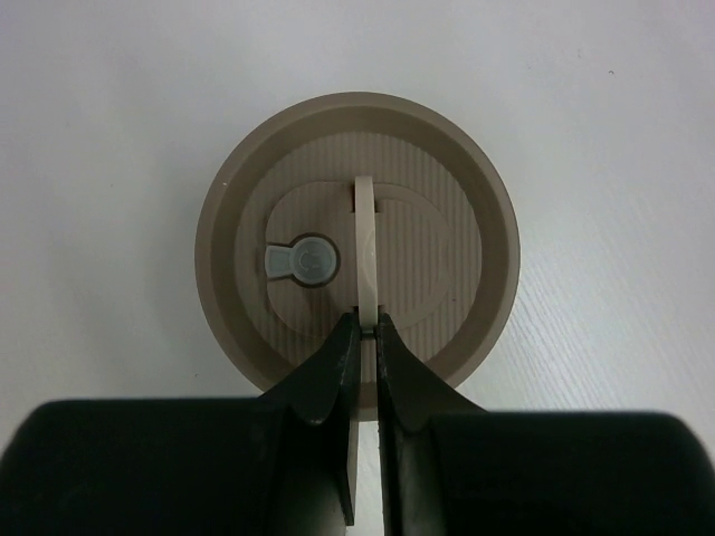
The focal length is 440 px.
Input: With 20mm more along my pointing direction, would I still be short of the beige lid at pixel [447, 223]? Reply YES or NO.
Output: YES.
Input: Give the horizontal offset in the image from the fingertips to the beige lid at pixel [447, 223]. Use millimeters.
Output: 30 to the right
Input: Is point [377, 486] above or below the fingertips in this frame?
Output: Below.
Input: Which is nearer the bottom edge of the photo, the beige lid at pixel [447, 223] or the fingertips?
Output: The fingertips.
